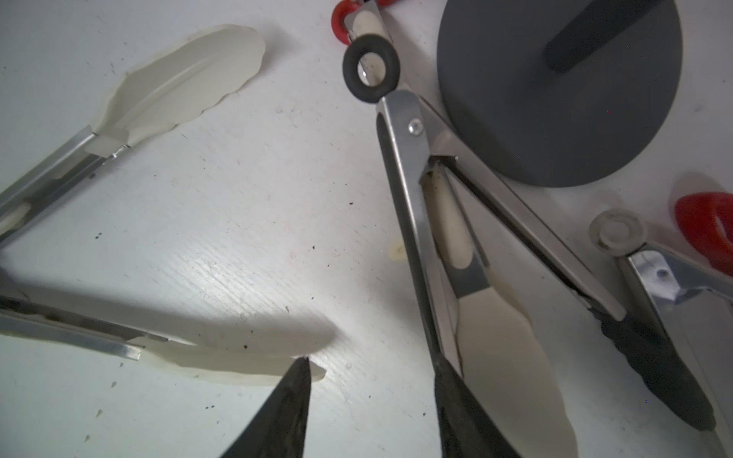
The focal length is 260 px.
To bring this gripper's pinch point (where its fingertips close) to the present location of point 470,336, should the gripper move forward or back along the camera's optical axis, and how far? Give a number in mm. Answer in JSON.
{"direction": "forward", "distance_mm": 20}

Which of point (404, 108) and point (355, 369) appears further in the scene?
point (355, 369)

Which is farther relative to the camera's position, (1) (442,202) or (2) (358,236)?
(2) (358,236)

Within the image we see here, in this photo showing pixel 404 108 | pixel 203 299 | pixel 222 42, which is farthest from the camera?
pixel 203 299

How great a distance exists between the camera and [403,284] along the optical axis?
153mm

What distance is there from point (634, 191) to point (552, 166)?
2.13 inches

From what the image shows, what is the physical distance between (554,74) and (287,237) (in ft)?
0.582

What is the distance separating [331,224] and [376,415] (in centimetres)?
11.1

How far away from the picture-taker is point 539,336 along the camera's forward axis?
0.155m

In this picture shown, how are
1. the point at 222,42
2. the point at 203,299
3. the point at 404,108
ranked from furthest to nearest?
the point at 203,299 > the point at 222,42 > the point at 404,108

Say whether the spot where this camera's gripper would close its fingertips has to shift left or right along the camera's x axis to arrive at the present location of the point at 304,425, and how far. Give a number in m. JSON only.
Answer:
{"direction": "left", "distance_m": 0.024}

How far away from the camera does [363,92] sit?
104 mm

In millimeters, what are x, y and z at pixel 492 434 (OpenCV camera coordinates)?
(31, 49, 65)

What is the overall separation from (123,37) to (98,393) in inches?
7.60

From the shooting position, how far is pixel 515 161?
0.492ft

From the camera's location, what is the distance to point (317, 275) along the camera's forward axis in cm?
15.2

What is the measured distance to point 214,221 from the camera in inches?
5.89

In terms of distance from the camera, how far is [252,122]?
0.148 metres

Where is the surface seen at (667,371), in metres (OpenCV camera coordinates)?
(0.163, 0.074, 0.140)

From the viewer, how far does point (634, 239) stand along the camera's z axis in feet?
0.458

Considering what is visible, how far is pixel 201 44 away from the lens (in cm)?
12.6

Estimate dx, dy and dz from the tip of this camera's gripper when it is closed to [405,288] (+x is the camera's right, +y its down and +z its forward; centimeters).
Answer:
(2.1, -1.7, 5.8)

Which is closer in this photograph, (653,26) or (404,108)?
(404,108)

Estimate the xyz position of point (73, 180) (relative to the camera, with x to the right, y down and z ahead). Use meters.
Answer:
(-0.166, -0.025, 0.144)

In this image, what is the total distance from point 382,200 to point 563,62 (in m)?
0.123

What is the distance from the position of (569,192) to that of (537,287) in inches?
2.21

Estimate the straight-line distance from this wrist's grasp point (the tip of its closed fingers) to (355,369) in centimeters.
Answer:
6.6
